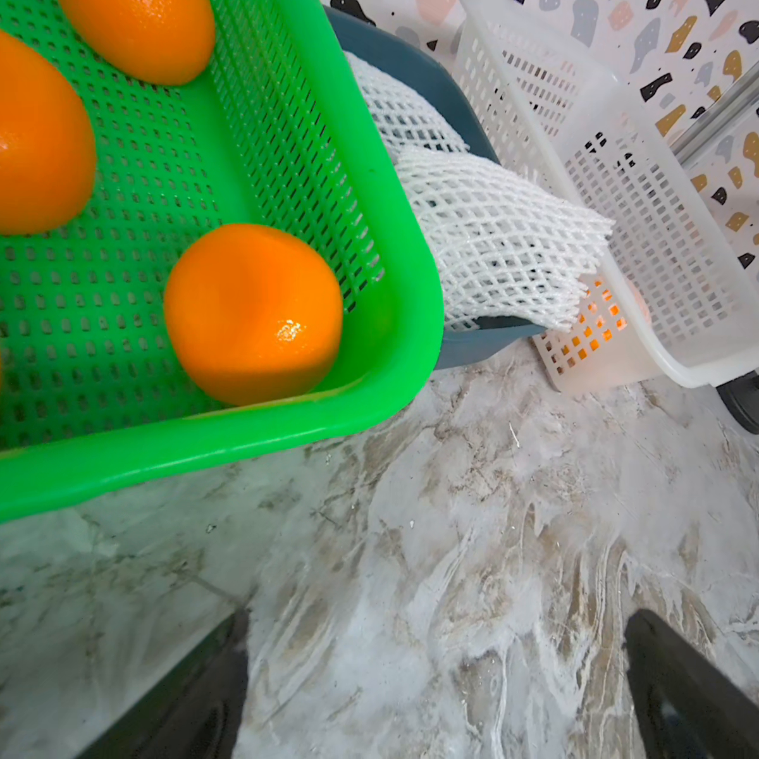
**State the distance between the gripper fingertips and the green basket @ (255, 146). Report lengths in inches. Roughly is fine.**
About 10 inches straight-line.

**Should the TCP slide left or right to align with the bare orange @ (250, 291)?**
It's left for the bare orange @ (250, 291).

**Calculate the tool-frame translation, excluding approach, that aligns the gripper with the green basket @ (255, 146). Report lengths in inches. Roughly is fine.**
Shift 4 inches to the left and 4 inches up.

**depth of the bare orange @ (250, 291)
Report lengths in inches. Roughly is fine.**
The depth is 6 inches.

